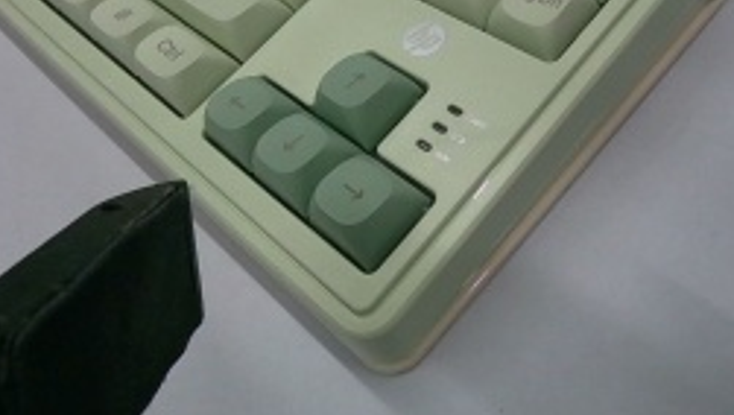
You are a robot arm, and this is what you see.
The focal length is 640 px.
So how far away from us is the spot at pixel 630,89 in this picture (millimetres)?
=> roughly 137 millimetres
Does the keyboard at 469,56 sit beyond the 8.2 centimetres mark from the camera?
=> yes
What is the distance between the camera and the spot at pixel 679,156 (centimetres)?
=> roughly 13.6 centimetres
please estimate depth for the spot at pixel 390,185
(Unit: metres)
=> roughly 0.121 metres
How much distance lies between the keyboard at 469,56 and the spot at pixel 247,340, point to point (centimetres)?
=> roughly 7.9 centimetres
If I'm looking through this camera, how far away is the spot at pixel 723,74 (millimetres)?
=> roughly 142 millimetres
